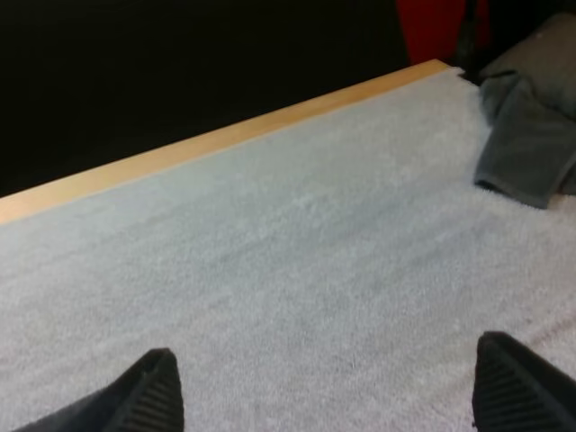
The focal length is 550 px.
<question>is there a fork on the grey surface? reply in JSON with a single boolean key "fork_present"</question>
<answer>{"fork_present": false}</answer>
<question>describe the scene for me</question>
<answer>A pale grey, fabric-like surface fills most of the view, with a dark grey cloth-like item at the upper right. Two dark gripper tips show at the bottom corners. Beyond the far edge it's mostly black, with a bit of red near the top right.</answer>
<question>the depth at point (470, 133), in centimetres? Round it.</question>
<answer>64 centimeters from the camera.</answer>
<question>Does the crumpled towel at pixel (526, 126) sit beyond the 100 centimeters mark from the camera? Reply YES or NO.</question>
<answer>NO</answer>
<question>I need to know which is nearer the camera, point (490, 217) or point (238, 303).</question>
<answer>Point (238, 303).</answer>
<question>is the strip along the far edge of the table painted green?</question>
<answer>No, that strip is a light wood color.</answer>
